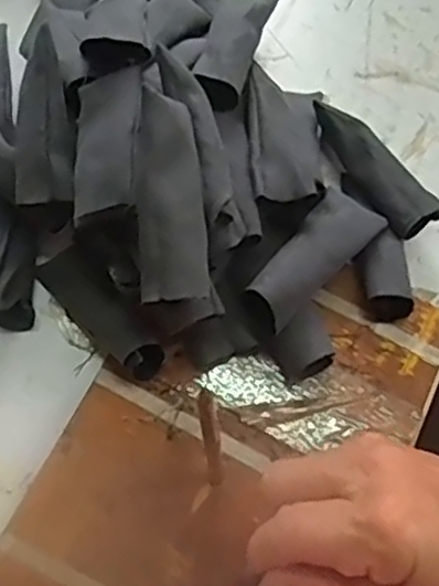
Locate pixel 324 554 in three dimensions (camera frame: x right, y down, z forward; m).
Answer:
(0.036, 0.090, 0.258)

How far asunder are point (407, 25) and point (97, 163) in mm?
300

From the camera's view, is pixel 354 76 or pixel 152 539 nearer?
pixel 152 539

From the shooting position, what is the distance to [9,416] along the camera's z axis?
1.411 feet

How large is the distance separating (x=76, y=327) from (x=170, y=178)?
14.1 centimetres

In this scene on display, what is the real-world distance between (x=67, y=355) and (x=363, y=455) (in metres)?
0.227

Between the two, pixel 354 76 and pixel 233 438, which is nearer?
pixel 233 438

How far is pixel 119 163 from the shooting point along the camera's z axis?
367mm

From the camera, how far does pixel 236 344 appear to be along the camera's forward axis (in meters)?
0.431

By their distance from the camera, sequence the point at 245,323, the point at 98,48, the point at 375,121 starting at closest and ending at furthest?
the point at 98,48
the point at 245,323
the point at 375,121

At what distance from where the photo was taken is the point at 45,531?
39.8 centimetres

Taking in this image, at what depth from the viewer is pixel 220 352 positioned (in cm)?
43.4

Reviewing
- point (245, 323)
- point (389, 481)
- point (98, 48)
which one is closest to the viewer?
point (389, 481)

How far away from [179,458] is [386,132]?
0.268 m

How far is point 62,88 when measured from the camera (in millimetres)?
417

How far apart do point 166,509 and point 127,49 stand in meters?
0.254

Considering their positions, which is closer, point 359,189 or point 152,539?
point 152,539

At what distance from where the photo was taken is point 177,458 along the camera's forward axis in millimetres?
414

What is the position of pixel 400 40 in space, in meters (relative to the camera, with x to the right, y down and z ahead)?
(0.138, -0.192, 0.534)

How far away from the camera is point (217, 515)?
402 millimetres

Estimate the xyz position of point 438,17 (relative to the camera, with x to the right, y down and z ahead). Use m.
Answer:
(0.168, -0.212, 0.540)

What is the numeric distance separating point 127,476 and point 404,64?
1.159 ft

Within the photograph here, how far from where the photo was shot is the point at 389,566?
248mm
